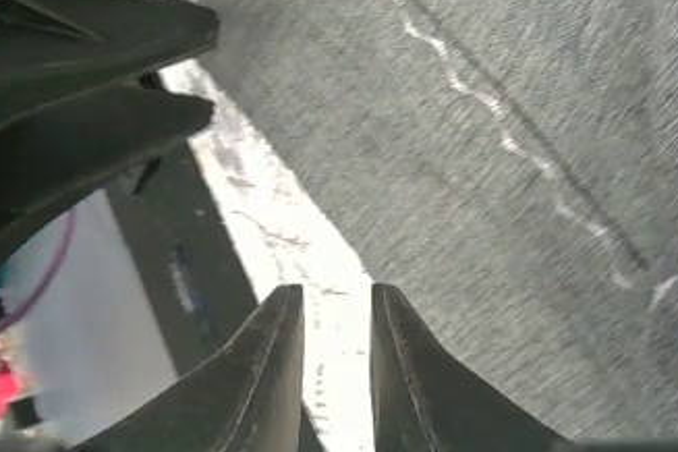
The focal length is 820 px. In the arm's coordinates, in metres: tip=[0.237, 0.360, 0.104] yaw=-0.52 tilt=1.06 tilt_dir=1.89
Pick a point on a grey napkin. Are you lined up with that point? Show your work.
Grey napkin: pixel (666, 189)
Going straight down, the gripper lands at: (626, 223)
Error right in the image ≈ 0.010 m
Error up in the image ≈ 0.010 m
Image right, in the arm's axes = (cos(yaw), sin(yaw)) = (cos(-0.52), sin(-0.52)) = (0.868, -0.497)
Image up, in the arm's axes = (-sin(yaw), cos(yaw)) = (0.497, 0.868)
Move = error right * image right + error up * image up = 0.010 * (0.868, -0.497) + 0.010 * (0.497, 0.868) = (0.014, 0.004) m
Target = tip + move = (0.237, 0.360) + (0.014, 0.004) = (0.251, 0.364) m
Length of the move = sqrt(0.014^2 + 0.004^2) = 0.015 m
Lined up (within 0.02 m)? 0.015 < 0.02, so yes
